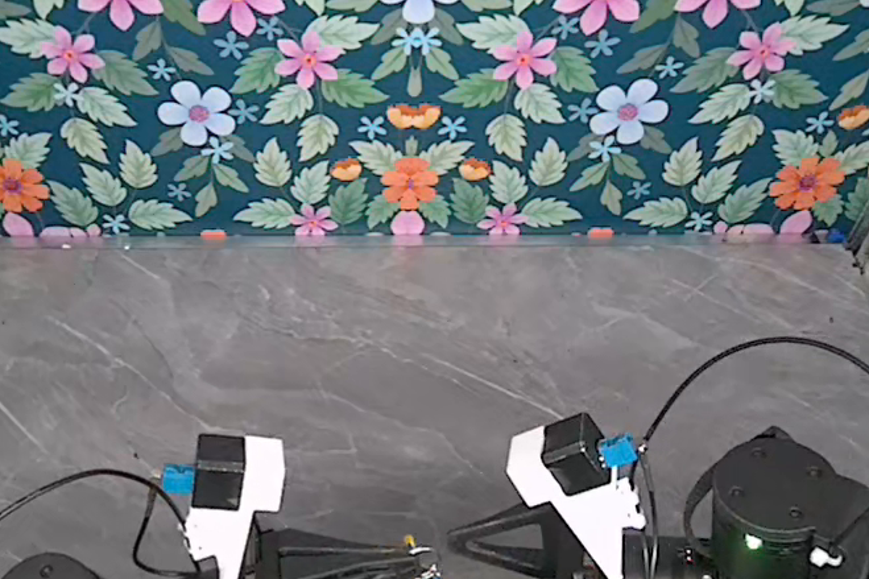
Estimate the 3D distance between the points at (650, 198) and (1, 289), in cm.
82.3
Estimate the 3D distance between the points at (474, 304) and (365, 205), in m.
0.191
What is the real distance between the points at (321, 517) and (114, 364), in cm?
31.6
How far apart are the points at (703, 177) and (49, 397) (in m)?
0.829
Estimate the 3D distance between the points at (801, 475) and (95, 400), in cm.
79.9
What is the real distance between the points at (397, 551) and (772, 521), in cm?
19.9
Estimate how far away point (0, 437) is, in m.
1.056
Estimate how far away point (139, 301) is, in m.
1.173
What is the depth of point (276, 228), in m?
1.256
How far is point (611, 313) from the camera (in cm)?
116.5
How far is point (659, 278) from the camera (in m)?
1.202
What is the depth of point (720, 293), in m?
1.185
